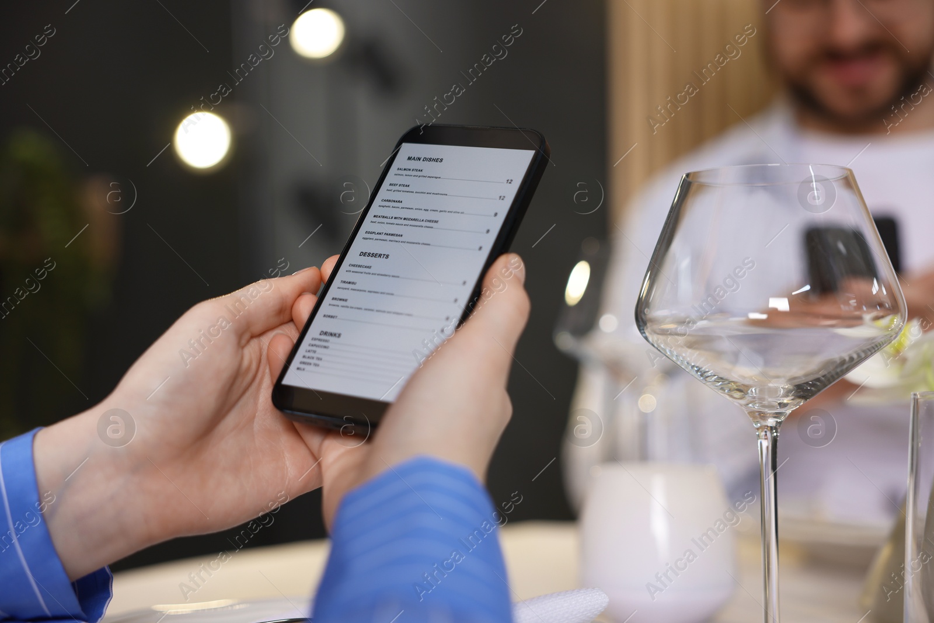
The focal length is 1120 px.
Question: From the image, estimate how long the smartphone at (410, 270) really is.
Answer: about 140 millimetres

